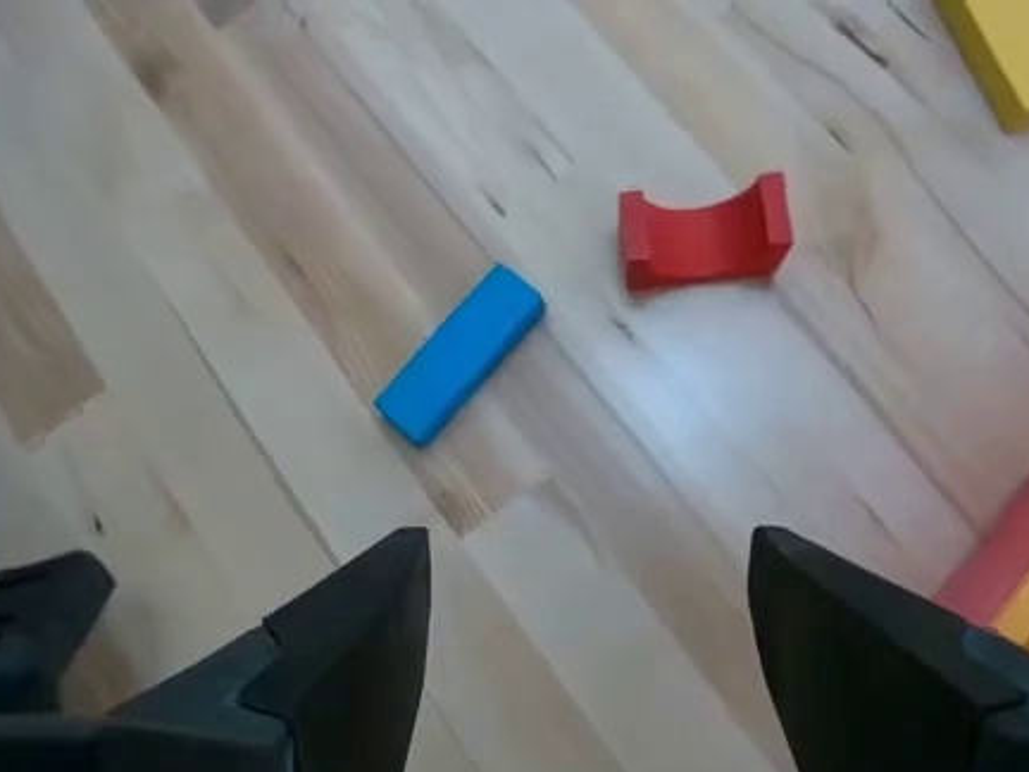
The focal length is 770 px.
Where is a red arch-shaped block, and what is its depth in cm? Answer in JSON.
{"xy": [703, 232], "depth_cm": 30.2}
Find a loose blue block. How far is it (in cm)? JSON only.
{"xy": [460, 349], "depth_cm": 30.2}
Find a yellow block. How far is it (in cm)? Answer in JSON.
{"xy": [1008, 51], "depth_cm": 29.6}
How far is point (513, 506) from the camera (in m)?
0.303
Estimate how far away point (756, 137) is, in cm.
31.7
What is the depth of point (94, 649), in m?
0.314
